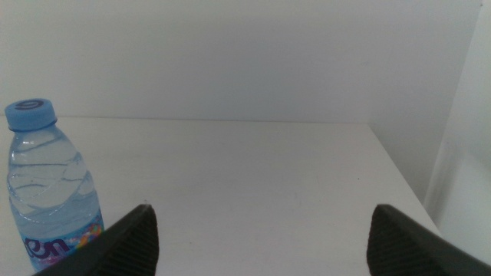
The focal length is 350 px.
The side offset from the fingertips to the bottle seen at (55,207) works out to 155 millimetres to the left.
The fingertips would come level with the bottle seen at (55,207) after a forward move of 136 millimetres.
